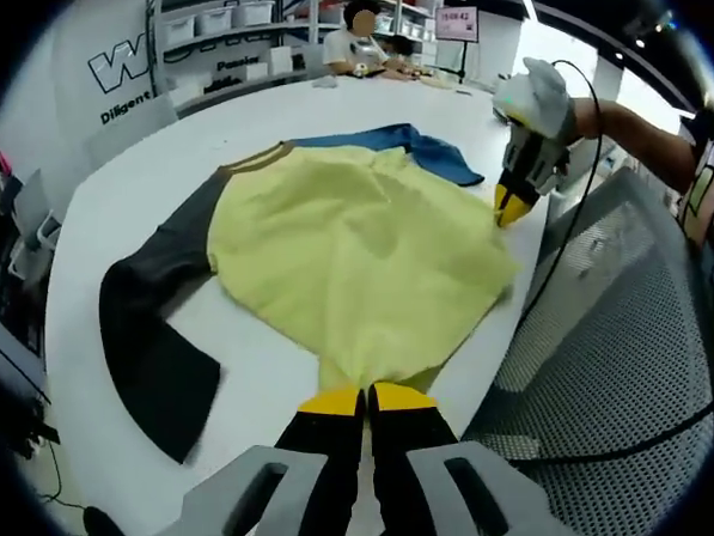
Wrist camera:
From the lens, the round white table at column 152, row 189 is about 331 mm away.
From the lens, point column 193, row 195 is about 303 mm away.
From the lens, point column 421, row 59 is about 3177 mm away.
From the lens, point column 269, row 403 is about 146 mm away.
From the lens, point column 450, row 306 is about 197 mm away.
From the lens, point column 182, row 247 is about 231 mm away.
